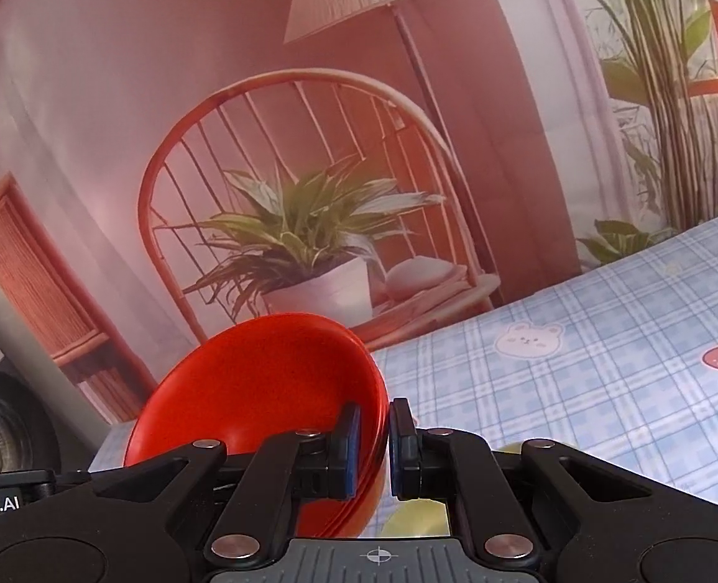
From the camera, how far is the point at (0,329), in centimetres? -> 119.9 cm
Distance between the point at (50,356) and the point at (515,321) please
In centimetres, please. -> 77.2 cm
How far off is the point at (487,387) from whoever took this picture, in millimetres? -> 393 mm
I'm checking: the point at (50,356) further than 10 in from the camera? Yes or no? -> Yes
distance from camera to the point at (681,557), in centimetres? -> 4.4 cm
